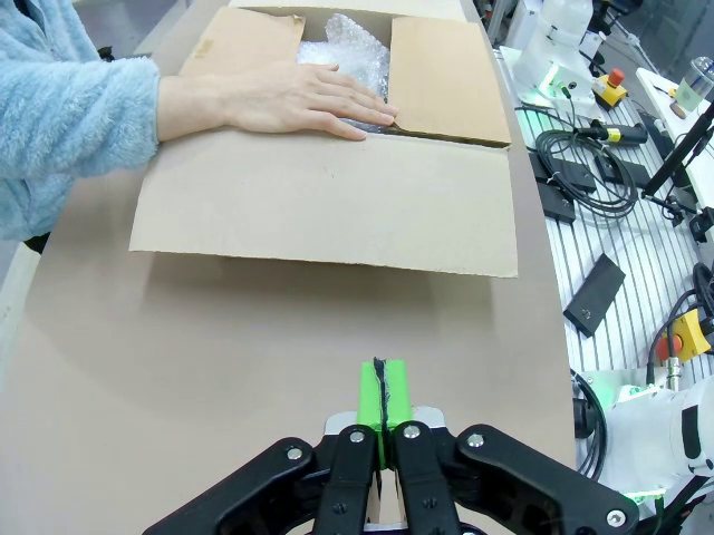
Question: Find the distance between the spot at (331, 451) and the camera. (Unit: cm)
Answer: 10.0

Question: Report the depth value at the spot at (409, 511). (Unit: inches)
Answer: 2.9

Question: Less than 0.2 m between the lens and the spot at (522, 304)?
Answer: No

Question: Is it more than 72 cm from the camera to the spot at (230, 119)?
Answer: No

